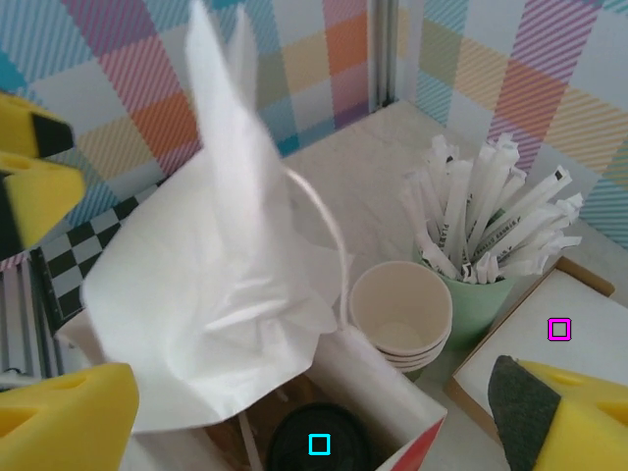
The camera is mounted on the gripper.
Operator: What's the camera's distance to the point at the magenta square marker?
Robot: 16.4 inches
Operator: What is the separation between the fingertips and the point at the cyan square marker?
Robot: 10.0 inches
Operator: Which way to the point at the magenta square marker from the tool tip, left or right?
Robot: right
